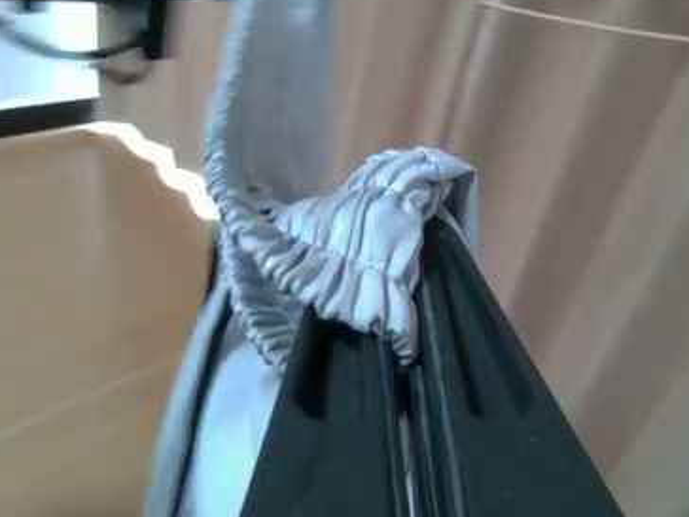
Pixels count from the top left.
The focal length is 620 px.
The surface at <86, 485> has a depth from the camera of 1.07 metres.
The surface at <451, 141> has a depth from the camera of 1.02 metres.
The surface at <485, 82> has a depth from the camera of 0.98 metres.
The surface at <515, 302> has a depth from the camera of 1.05 metres.
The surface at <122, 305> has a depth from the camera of 1.43 metres.
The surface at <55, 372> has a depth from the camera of 1.25 metres.
